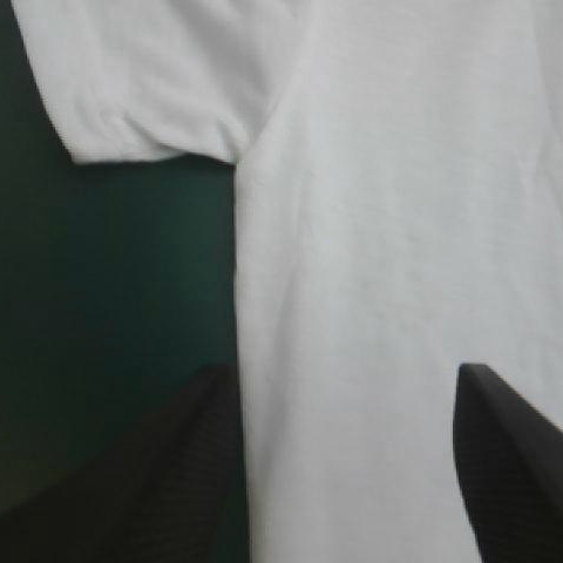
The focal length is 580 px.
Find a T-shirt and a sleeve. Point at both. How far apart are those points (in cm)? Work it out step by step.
T-shirt: at (480, 181), depth ≈ 23.0 cm
Sleeve: at (143, 79), depth ≈ 21.4 cm
Difference in the image plane ≈ 13.2 cm
Depth difference = 23.0 - 21.4 = 1.6 cm
Total distance = √(difference in the image plane² + depth difference²) = √(13.2² + 1.6²) = 13.3 cm
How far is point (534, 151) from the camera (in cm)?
23.8
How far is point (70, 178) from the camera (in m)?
0.205
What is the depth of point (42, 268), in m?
0.197
